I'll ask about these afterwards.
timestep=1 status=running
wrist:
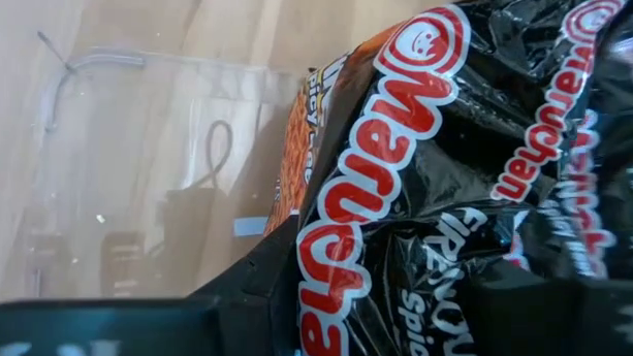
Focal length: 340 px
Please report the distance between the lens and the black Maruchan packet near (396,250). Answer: roughly 7.2 centimeters
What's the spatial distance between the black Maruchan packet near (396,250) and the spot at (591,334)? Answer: roughly 3.6 centimeters
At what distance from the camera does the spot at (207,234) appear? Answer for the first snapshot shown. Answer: roughly 16.7 centimeters
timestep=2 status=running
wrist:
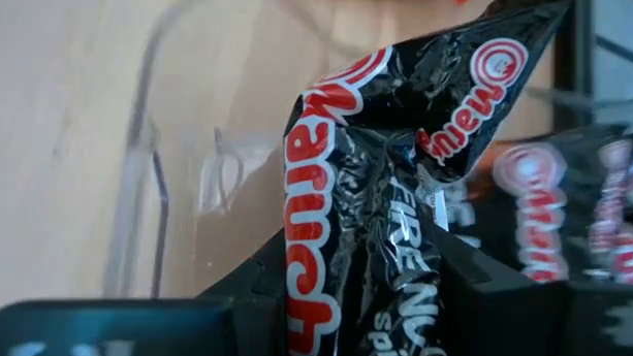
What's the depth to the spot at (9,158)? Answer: roughly 14.9 centimeters
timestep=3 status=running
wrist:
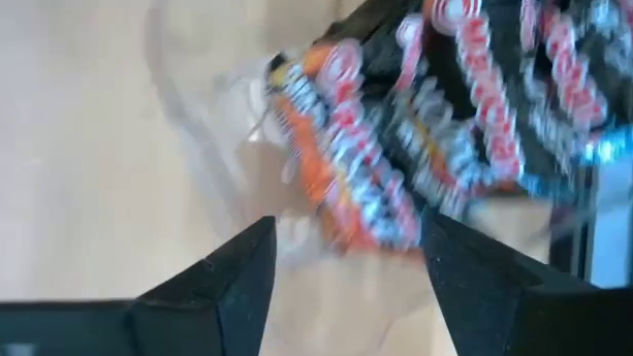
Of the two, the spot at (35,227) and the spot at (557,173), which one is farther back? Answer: the spot at (35,227)
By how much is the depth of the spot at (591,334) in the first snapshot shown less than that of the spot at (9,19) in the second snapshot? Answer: 11.8 centimeters
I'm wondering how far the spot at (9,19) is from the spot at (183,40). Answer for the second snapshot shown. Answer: roughly 7.8 centimeters
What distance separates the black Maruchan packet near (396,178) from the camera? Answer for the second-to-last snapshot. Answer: roughly 7.5 centimeters
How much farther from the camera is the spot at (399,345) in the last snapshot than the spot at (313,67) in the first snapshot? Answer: 5.1 centimeters
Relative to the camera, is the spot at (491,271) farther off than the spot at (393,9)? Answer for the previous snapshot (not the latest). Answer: no
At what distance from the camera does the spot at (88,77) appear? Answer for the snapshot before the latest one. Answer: roughly 16.4 centimeters
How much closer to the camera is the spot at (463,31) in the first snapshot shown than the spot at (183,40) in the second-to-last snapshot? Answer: 9.9 centimeters
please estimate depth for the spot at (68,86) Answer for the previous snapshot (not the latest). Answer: roughly 16.1 centimeters
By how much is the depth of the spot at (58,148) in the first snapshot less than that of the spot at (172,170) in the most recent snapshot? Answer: 6.5 centimeters
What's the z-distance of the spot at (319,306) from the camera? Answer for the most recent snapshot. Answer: roughly 23.6 centimeters
